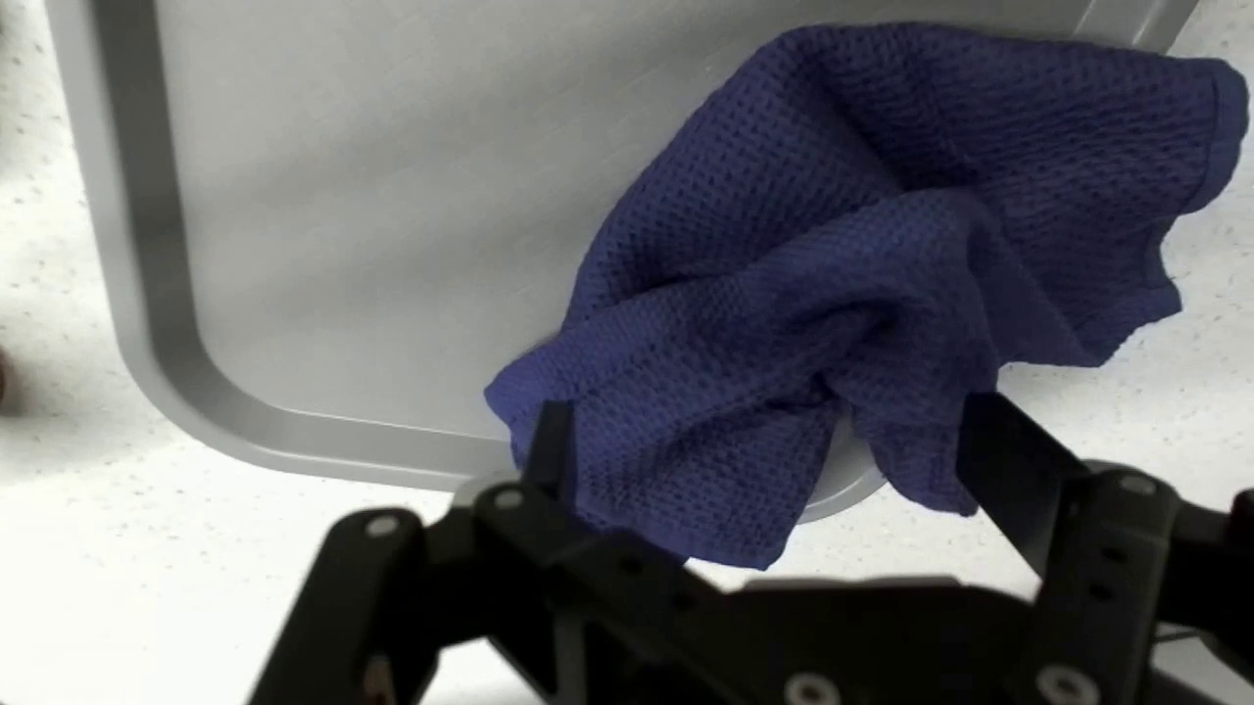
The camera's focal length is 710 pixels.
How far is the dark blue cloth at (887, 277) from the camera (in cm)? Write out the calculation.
Real size ≈ 12.3 cm
Endpoints: (710, 97), (994, 385)
Size in the image = √((994 − 710)² + (385 − 97)²) = 404 px
Distance from the camera = focal length × real size ÷ size in the image = 710 × 12.3 ÷ 404 = 21.6 cm
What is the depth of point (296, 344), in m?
0.27
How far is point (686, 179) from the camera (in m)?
0.22
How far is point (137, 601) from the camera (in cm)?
35.8
